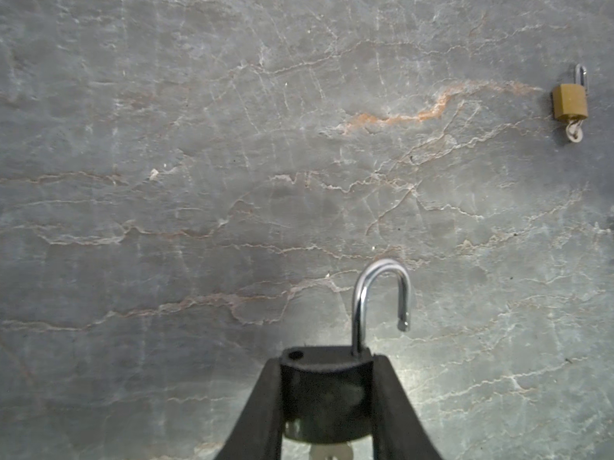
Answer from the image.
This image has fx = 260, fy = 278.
Operator: Say whether the black padlock at (324, 387) sits closer to the lens than the point at (71, 271) does. Reply YES or NO.
Robot: YES
Operator: The point at (71, 163) — depth (centimetres)?
Robot: Around 14.3 cm
Operator: The point at (561, 154) is it farther from camera than the point at (230, 101)? Reply YES or NO.
Robot: YES
Operator: what depth is the point at (268, 68) at
Give it in centimetres.
Robot: Around 16.5 cm
Operator: Tell me how far into the scene the point at (404, 123) sits, measured from the camera. Give it in centimetres.
Robot: Around 17.7 cm
